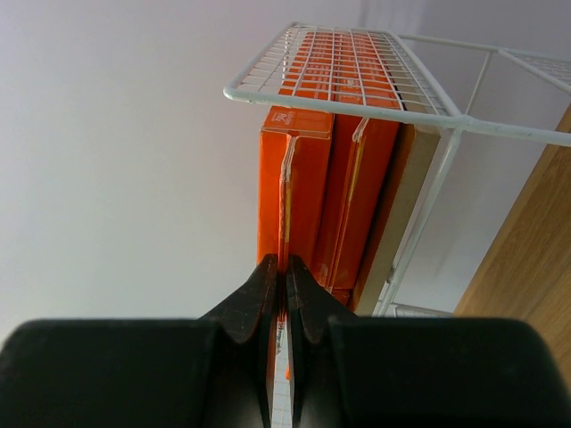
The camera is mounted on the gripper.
depth to the surface at 231,242 (cm):
43.5
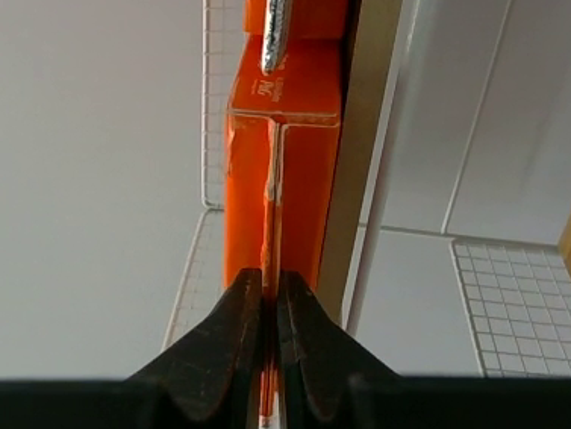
depth to the surface at 85,266 (cm):
44.8
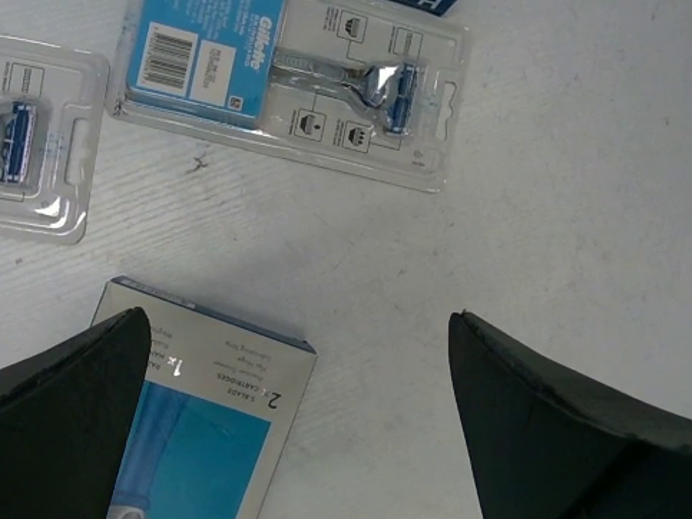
depth to the surface at 519,512 (cm):
10.0
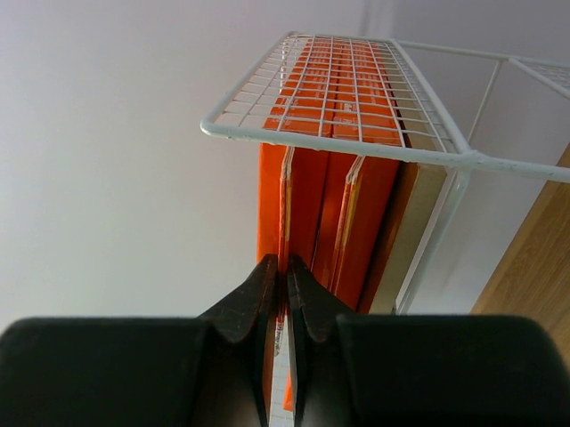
depth to the surface at 332,300 (cm):
9.2
